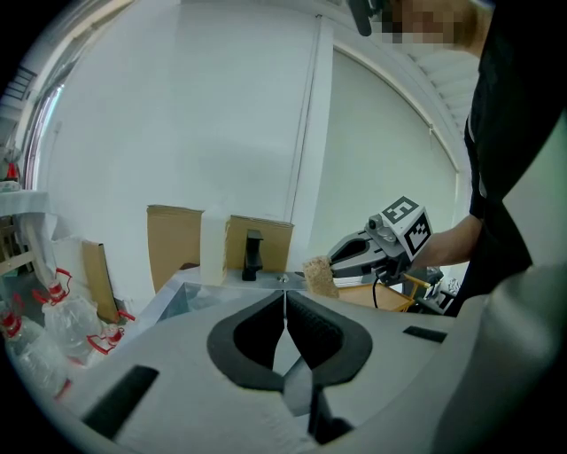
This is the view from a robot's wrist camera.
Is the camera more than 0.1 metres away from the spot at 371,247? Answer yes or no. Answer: yes
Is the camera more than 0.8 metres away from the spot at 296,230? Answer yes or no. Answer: no
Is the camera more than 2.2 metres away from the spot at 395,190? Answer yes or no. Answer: no
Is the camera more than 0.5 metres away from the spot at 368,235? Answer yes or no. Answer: no
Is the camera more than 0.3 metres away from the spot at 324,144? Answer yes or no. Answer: yes
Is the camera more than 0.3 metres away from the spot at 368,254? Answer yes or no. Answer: no
